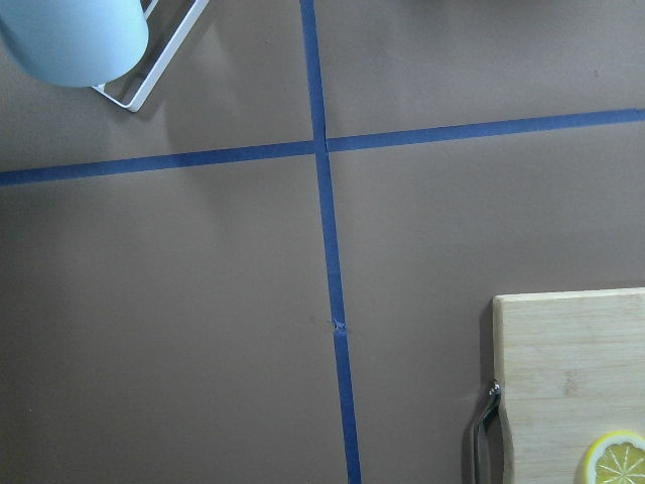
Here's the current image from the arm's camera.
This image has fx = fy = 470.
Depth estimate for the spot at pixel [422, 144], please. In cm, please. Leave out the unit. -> 34.7
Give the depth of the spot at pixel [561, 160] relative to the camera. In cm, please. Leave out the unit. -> 34.7
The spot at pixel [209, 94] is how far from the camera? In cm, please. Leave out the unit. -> 34.6
